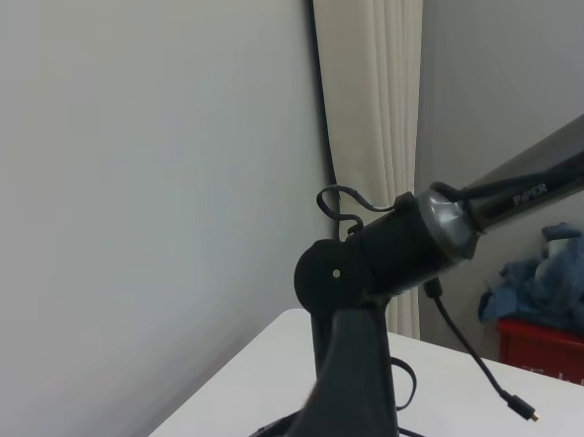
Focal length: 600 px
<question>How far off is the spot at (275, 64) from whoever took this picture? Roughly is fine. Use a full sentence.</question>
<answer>The spot at (275, 64) is at a depth of 1.2 meters.</answer>
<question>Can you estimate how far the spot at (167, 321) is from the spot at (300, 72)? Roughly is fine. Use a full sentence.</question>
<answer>From the spot at (300, 72) to the spot at (167, 321) it is 0.6 meters.</answer>
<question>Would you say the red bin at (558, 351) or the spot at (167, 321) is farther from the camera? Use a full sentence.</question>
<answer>Of the red bin at (558, 351) and the spot at (167, 321), the more distant from the viewpoint is the red bin at (558, 351).</answer>
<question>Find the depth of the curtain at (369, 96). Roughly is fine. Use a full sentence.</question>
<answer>The curtain at (369, 96) has a depth from the camera of 1.3 meters.</answer>
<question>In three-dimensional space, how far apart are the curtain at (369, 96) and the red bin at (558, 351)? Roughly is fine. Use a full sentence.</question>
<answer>As the crow flies, the curtain at (369, 96) to the red bin at (558, 351) is 0.8 meters.</answer>
